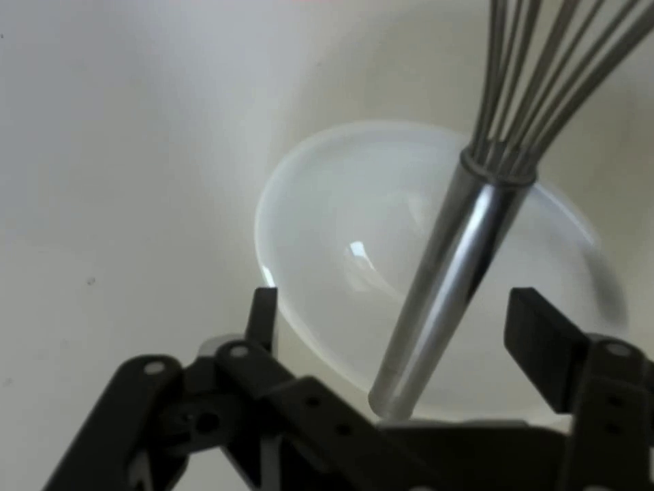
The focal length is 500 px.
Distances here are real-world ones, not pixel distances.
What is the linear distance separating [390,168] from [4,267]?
14.4cm

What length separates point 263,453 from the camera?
0.100m

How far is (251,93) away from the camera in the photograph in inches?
7.81

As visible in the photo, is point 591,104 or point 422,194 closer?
point 591,104

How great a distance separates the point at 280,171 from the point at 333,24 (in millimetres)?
60

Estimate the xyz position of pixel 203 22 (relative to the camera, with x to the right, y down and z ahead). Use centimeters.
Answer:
(-4.6, -8.3, 18.5)

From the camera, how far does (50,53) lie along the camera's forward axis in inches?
6.56

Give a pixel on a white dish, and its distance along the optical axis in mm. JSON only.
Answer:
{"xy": [328, 204], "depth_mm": 210}

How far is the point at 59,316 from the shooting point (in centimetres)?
18.7

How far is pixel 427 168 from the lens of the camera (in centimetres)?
18.9

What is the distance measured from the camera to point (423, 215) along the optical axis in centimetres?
19.9

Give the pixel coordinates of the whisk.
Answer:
(442, 292)

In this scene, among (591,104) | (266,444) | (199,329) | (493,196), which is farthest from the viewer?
(199,329)

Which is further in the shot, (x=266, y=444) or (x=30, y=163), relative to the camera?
(x=30, y=163)

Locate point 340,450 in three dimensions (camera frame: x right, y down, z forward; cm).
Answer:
(0.2, 3.3, 8.0)

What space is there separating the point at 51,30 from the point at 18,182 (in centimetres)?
5.3

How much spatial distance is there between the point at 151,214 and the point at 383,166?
0.097 m

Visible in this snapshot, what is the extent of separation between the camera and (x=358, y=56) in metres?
0.179

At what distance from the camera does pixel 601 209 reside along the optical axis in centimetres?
17.6
